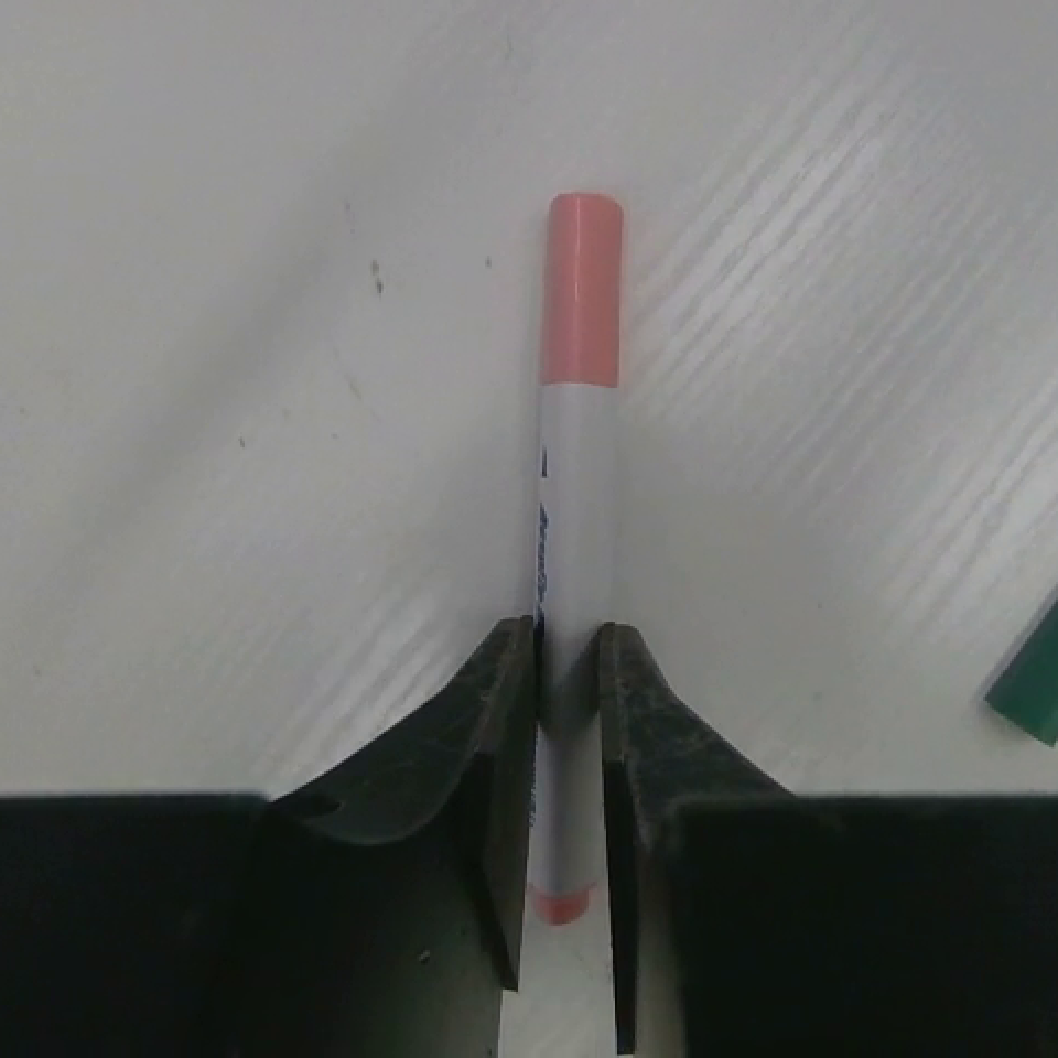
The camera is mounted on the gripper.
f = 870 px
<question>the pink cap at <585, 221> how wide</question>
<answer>1.2 cm</answer>
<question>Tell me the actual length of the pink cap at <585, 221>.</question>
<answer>2.9 cm</answer>
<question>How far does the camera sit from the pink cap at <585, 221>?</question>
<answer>13.5 cm</answer>
